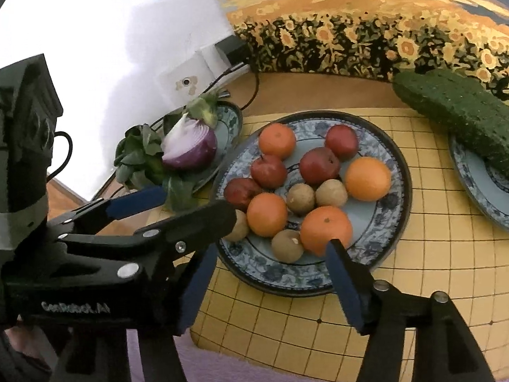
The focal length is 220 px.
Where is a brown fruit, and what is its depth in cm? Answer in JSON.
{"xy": [287, 245], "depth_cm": 14.5}
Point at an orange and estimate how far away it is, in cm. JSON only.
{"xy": [325, 229], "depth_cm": 13.1}
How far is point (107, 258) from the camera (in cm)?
6.1
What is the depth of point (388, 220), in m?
0.140
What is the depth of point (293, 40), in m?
0.267
